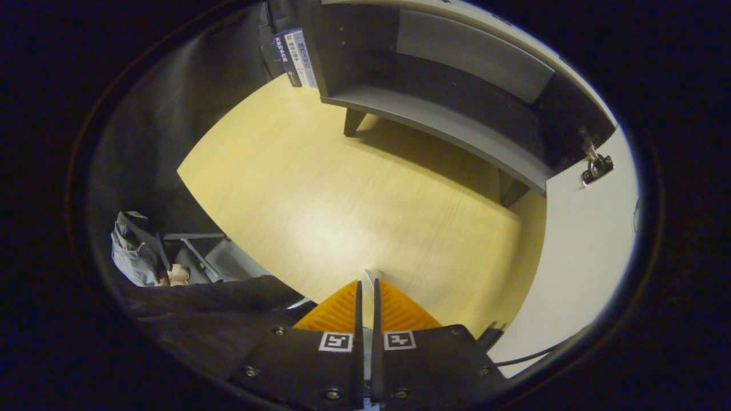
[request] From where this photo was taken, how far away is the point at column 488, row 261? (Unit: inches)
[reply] 9.6 inches.
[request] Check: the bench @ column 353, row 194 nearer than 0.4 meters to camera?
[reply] Yes.
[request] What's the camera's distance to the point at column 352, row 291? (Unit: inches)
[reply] 5.0 inches.
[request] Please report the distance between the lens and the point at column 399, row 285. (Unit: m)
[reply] 0.243 meters.
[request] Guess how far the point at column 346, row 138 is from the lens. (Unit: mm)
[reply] 315 millimeters.
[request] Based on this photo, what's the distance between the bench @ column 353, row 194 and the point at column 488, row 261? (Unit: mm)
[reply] 247 millimeters.
